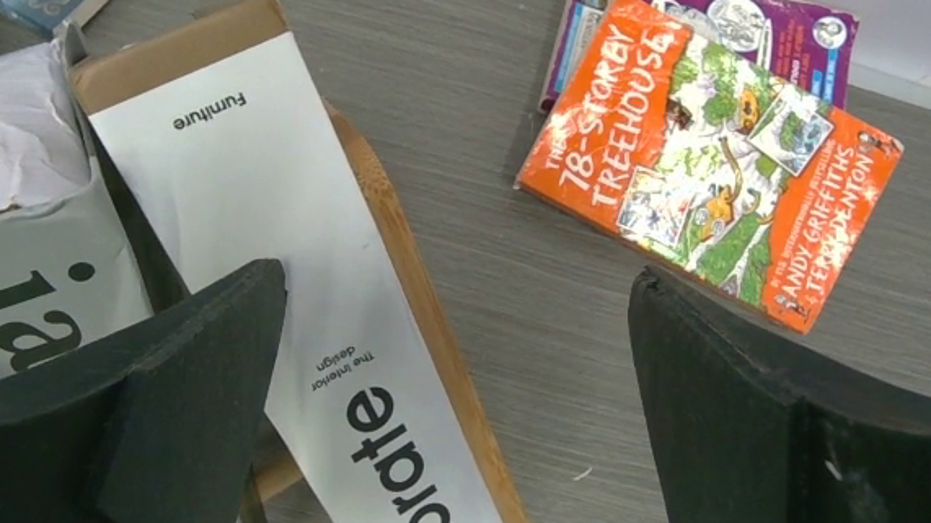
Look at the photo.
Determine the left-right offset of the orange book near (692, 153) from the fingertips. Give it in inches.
Right: 5.5 in.

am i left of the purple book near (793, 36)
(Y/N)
Y.

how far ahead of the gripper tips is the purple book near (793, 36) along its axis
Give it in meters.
Approx. 0.307 m.

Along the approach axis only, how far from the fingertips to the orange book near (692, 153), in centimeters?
Approx. 20.6 cm.

